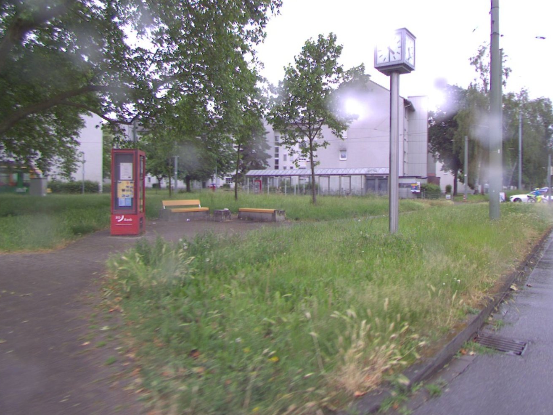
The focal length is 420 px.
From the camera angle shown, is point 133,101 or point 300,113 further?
point 300,113

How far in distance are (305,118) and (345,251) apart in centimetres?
1862

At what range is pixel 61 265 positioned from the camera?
24.4ft

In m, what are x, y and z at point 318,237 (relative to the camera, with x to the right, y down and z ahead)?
(0.83, 0.55, 8.00)

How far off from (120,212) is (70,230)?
54.6 inches

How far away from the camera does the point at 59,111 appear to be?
20266 millimetres

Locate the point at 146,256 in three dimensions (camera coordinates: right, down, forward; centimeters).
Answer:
(-206, 74, 686)

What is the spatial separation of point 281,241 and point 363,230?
8.78 ft

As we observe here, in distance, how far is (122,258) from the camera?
678 centimetres

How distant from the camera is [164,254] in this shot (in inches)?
268

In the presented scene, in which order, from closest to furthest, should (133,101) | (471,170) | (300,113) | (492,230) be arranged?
(492,230) → (133,101) → (300,113) → (471,170)

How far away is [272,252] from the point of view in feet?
23.8

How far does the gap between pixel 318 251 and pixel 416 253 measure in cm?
176

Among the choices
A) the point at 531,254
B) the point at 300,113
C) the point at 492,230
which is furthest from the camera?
the point at 300,113

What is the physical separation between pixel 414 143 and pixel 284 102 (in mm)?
35173

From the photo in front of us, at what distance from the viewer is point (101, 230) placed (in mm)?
12300

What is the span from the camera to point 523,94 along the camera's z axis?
61.6 m

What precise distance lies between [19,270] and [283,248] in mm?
4264

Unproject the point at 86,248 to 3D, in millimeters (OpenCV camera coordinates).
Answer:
(-4012, 828, 9244)

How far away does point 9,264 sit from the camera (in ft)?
24.7

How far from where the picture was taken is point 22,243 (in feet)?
29.2

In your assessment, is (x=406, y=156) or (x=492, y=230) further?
(x=406, y=156)

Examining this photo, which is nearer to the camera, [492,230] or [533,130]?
[492,230]
